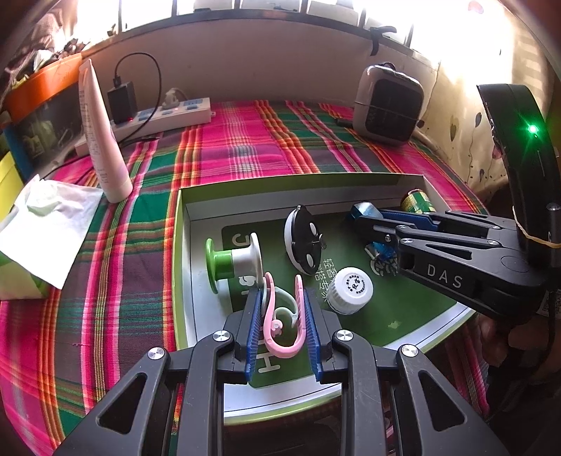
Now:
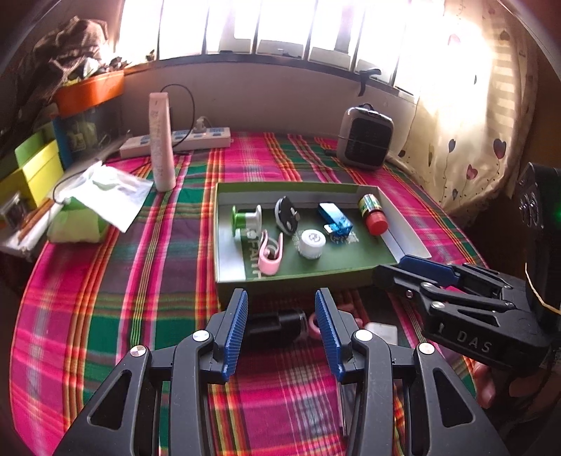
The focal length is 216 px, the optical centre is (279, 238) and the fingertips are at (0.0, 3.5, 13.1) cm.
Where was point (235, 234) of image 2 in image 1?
[218, 287]
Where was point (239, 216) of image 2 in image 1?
[221, 259]
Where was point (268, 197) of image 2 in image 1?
[267, 201]
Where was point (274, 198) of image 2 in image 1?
[278, 202]
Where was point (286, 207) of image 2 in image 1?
[302, 224]
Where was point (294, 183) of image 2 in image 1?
[306, 176]
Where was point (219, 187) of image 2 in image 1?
[184, 195]
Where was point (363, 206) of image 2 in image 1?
[411, 207]
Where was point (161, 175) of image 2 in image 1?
[106, 182]
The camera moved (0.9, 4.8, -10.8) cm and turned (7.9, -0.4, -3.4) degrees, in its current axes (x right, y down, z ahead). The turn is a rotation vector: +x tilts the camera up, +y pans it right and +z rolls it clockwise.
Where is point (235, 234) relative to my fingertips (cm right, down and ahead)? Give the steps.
Match in image 1: (218, 287)
Lens distortion: small
Corrected for the turn = (218, 287) rotated by (-7.9, 0.4, 3.4) degrees = (213, 315)
Shift in y = 315 - 234 = 81 px
Pixels from centre = 315 - 238 = 77 px
Depth = (focal length * move down - pixels from centre * move ahead) / shift = (216 * 4.8 - 77 * (-10.8)) / 81 = (1036.8 - (-831.6)) / 81 = 1868.4 / 81 = 23.1 cm
Right of the camera = (x - centre x) * depth / focal length = (235 - 279) * 23.1 / 216 = -4.7 cm
Down from the camera = (y - centre y) * depth / focal length = (234 - 238) * 23.1 / 216 = -0.4 cm
From the fingertips = (right, down, depth) - fingertips = (-4.7, -0.4, 23.1) - (0.0, 3.5, 13.1) = (-4.7, -3.9, 10.0) cm
Between the fingers? no
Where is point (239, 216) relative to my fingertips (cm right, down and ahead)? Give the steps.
Match in image 1: (221, 259)
Lens distortion: small
Corrected for the turn = (221, 259) rotated by (-7.9, 0.4, 3.4) degrees = (219, 286)
Shift in y = 286 - 216 = 70 px
Pixels from centre = 286 - 238 = 48 px
Depth = (focal length * move down - pixels from centre * move ahead) / shift = (216 * 4.8 - 48 * (-10.8)) / 70 = (1036.8 - (-518.4)) / 70 = 1555.2 / 70 = 22.2 cm
Right of the camera = (x - centre x) * depth / focal length = (239 - 279) * 22.2 / 216 = -4.1 cm
Down from the camera = (y - centre y) * depth / focal length = (216 - 238) * 22.2 / 216 = -2.3 cm
From the fingertips = (right, down, depth) - fingertips = (-4.1, -2.3, 22.2) - (0.0, 3.5, 13.1) = (-4.1, -5.8, 9.1) cm
Between the fingers? no
